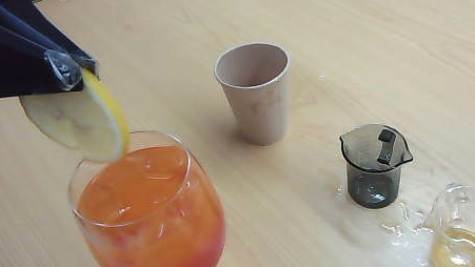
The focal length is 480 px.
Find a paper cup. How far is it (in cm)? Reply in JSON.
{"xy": [255, 93], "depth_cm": 46.2}
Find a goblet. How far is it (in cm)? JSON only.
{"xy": [153, 217], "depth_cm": 24.4}
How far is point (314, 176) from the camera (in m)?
0.49
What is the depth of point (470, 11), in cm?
66.1
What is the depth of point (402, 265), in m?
0.42
